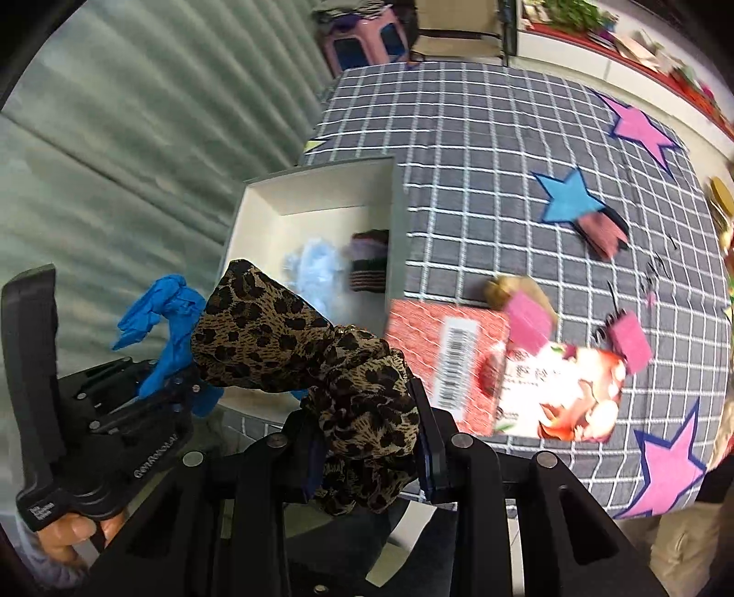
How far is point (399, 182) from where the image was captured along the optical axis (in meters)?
0.286

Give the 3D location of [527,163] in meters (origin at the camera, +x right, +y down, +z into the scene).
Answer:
(0.228, -0.217, 0.319)

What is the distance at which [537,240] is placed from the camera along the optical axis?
0.302 meters

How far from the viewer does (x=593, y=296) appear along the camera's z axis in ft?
0.876

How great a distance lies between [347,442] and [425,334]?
0.105 metres

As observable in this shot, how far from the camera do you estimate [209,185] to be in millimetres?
730

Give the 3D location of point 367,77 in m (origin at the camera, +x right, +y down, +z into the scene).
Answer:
(-0.004, -0.497, 0.441)

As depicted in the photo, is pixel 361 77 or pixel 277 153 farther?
pixel 277 153

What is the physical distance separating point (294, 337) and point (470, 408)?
0.116 m

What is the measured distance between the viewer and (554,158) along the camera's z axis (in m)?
0.306

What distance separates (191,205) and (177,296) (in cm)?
75.1

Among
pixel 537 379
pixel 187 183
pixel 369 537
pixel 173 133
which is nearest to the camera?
pixel 537 379

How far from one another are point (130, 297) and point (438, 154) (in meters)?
0.816

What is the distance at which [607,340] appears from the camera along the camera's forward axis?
0.252 metres

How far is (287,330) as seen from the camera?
0.094 meters

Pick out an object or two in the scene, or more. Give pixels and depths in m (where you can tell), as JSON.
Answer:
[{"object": "red printed carton", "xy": [504, 376]}, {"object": "pale blue cloth", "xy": [317, 271], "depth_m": 0.334}, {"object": "leopard-print scarf", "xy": [293, 335], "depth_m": 0.095}]

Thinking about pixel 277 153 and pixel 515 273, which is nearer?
pixel 515 273

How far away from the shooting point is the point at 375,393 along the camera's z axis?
0.280 feet
